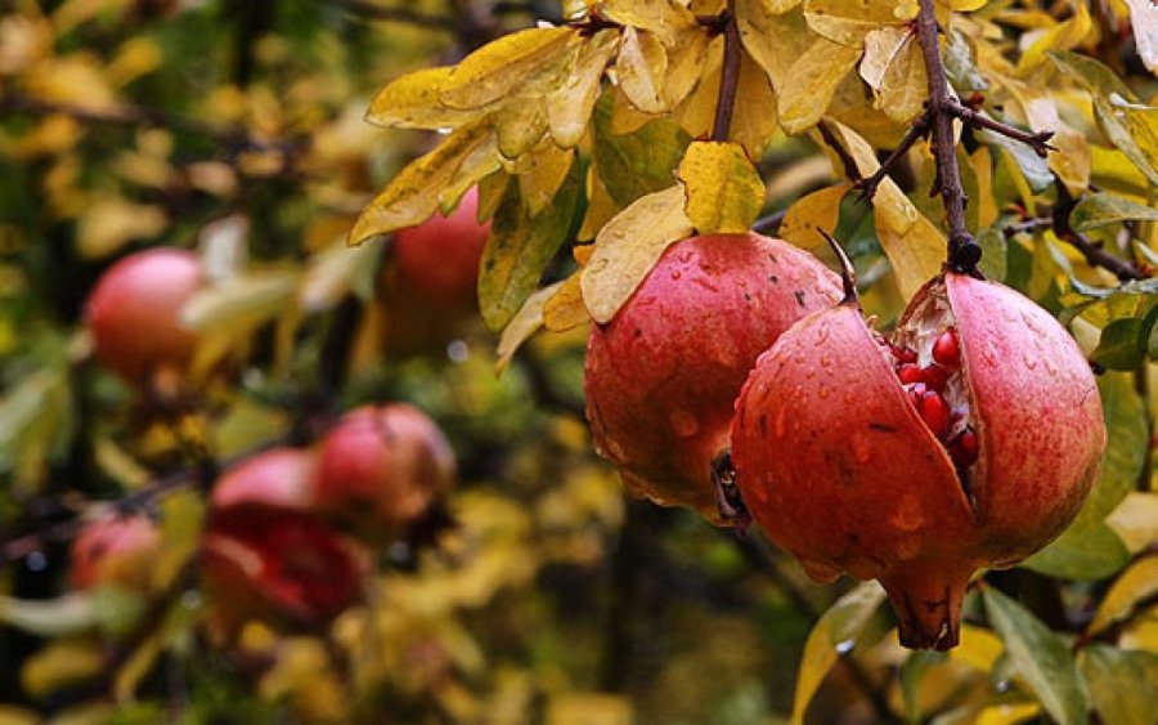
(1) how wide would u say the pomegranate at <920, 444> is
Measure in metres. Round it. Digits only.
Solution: 0.08
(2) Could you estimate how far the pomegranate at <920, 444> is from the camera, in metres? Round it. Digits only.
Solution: 0.52
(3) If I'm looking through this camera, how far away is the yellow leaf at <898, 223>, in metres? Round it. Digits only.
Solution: 0.60
